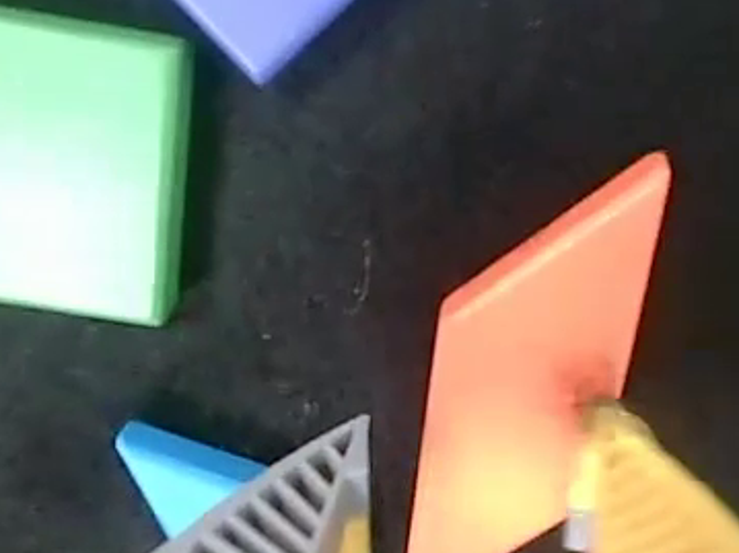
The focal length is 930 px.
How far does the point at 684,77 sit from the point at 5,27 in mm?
78

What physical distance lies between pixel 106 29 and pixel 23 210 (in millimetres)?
23

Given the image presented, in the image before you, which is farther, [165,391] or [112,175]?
[165,391]

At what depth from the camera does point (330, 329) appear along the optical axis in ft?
0.413

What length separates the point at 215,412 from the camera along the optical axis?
0.131 meters

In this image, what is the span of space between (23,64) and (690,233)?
8.2 cm

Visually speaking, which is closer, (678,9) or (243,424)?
(678,9)

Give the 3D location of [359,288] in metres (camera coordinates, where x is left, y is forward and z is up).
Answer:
(0.001, 0.124, -0.002)

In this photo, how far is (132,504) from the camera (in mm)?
136

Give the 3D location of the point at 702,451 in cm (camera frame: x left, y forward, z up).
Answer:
(-4.8, 13.1, -2.5)

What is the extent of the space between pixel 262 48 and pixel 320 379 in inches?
1.80

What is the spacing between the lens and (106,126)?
10.8 centimetres

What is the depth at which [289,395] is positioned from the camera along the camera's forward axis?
130 millimetres

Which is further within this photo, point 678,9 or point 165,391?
point 165,391

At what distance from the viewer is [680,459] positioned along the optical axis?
5.19 inches

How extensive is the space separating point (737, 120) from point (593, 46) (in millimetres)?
20

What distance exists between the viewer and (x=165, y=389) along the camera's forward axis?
130 millimetres

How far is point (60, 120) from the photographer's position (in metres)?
0.108

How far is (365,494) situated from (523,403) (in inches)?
1.03

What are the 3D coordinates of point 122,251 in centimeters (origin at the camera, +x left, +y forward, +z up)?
(2.9, 11.3, 0.3)

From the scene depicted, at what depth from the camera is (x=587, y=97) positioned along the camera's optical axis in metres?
0.113
